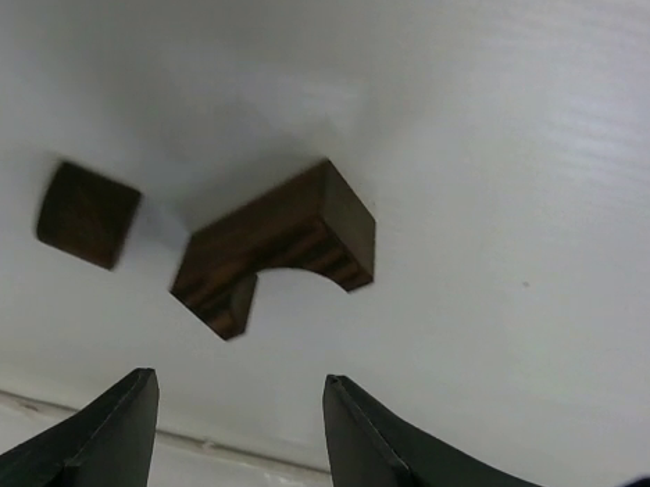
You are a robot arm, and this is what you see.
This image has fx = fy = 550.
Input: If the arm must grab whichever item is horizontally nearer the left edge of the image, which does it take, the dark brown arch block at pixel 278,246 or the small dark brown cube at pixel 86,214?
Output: the small dark brown cube
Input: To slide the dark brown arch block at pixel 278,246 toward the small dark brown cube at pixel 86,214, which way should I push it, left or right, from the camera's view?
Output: left
